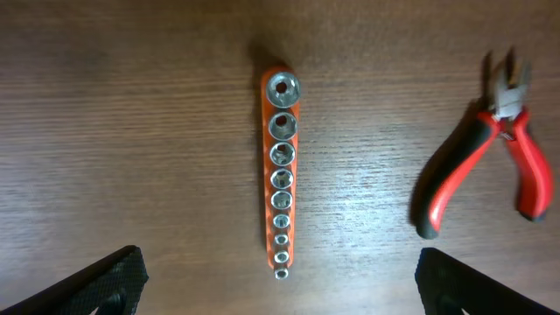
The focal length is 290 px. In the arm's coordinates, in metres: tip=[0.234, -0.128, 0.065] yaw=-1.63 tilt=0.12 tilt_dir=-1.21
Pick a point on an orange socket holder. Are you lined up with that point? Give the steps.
Orange socket holder: pixel (269, 109)
Spot straight below the gripper: (265, 180)
Gap right in the picture: about 0.002 m
Gap up in the picture: about 0.038 m
Picture right, in the arm's axes = (cos(yaw), sin(yaw)) = (cos(-1.63), sin(-1.63)) = (-0.059, -0.998)
Picture up, in the arm's axes = (-sin(yaw), cos(yaw)) = (0.998, -0.059)
Move = gap right * picture right + gap up * picture up = 0.002 * (-0.059, -0.998) + 0.038 * (0.998, -0.059) = (0.038, -0.004) m
Target = tip + move = (0.234, -0.128) + (0.038, -0.004) = (0.272, -0.132) m
Distance to move = sqrt(0.038^2 + (-0.004)^2) = 0.038 m
Lined up (within 0.02 m)? 0.038 >= 0.02, so no
